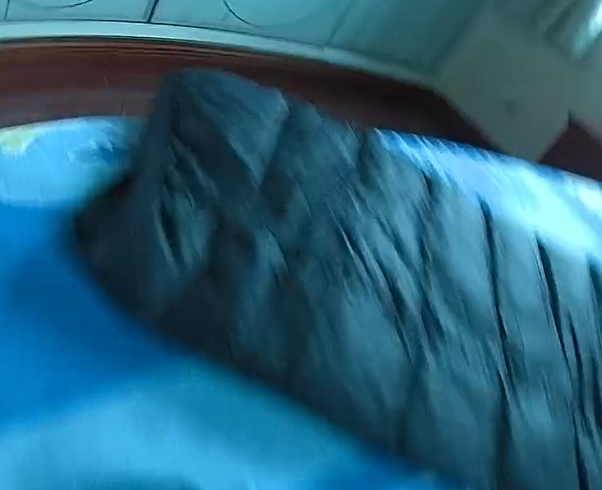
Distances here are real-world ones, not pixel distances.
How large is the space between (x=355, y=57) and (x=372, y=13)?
208 millimetres

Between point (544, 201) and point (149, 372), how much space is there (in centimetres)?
29.0

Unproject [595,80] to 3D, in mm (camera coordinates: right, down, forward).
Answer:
(1079, -710, 1652)

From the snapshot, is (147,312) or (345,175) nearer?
(147,312)

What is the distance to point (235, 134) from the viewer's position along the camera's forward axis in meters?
0.189

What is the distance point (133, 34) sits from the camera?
1.496 meters

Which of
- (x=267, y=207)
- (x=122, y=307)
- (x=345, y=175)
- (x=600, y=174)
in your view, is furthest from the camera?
(x=600, y=174)

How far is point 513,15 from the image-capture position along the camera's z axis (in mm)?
1875

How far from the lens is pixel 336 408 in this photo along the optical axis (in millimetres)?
133

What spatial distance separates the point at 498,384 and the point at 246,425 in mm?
88

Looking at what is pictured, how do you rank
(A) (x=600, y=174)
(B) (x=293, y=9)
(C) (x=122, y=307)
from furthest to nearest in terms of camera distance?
(B) (x=293, y=9)
(A) (x=600, y=174)
(C) (x=122, y=307)

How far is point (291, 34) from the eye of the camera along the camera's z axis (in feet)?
5.831

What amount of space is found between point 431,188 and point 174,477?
168 millimetres

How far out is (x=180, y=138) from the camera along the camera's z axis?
0.588 feet

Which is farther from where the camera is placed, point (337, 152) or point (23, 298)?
point (337, 152)

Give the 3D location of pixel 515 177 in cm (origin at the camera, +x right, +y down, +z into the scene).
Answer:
(14.5, -5.2, 32.6)

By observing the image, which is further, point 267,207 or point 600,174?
point 600,174

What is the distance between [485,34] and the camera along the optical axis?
2.004 metres

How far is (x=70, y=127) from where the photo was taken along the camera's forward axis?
18.1cm

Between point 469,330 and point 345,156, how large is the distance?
0.090m

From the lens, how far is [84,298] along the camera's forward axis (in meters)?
0.133

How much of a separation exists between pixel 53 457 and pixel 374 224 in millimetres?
135

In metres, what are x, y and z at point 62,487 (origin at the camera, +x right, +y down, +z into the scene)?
(-0.056, 0.048, 0.093)
